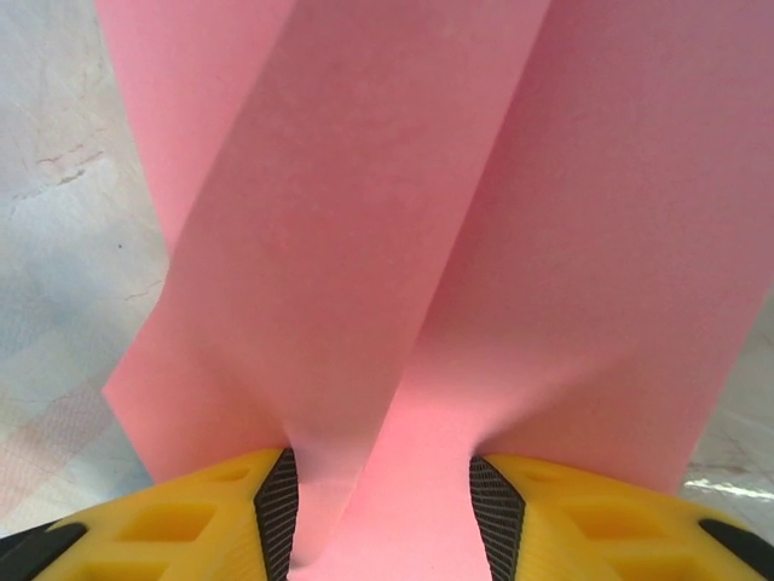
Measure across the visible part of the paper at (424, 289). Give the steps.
Actual size ≈ 9.6 cm
Opposite edges: (164, 291), (765, 287)
Apparent size = √((765 - 164)² + (291 - 287)²) = 601 px
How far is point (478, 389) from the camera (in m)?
0.08
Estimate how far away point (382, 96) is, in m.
0.06
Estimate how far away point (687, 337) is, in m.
0.06
